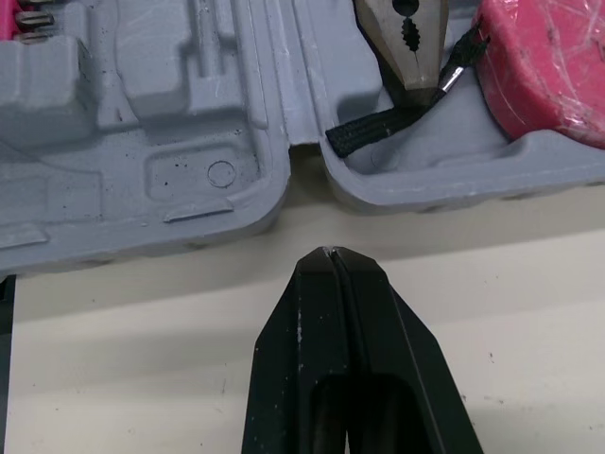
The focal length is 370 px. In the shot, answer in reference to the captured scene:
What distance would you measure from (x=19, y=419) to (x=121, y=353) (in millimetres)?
30

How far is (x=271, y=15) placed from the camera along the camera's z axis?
0.100 metres

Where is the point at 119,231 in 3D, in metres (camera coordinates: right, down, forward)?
(-0.042, 0.000, 0.085)

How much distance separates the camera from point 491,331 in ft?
0.312

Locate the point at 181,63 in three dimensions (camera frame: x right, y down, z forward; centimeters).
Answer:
(-3.3, -4.6, 10.0)

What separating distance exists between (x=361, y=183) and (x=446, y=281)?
0.036 m

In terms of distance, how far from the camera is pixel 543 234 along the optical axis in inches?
4.00

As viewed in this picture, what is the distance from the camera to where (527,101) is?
0.309ft

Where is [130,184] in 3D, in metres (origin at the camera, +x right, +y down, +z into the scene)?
(-0.048, -0.013, 0.103)

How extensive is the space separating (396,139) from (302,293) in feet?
0.189

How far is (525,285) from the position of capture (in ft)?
0.321

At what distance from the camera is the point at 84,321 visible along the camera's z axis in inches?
3.95

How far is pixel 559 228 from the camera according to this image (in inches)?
4.02

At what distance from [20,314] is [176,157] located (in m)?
0.061

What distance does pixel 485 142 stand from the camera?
105mm

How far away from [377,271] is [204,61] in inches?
2.92

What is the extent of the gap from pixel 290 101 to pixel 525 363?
8.9cm

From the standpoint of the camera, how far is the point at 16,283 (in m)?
0.103
